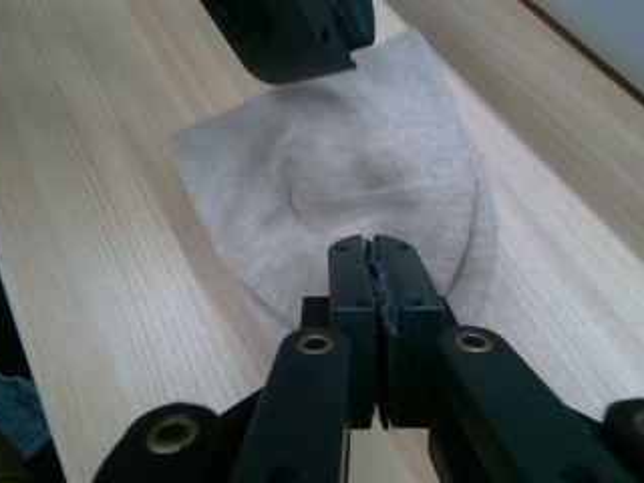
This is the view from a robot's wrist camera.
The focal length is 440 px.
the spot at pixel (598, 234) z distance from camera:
137 mm
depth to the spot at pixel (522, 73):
162 mm
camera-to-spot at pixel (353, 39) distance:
106 mm
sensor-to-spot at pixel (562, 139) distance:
151 mm
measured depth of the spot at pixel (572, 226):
138 mm
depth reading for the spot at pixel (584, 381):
121 mm
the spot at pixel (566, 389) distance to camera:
120 mm
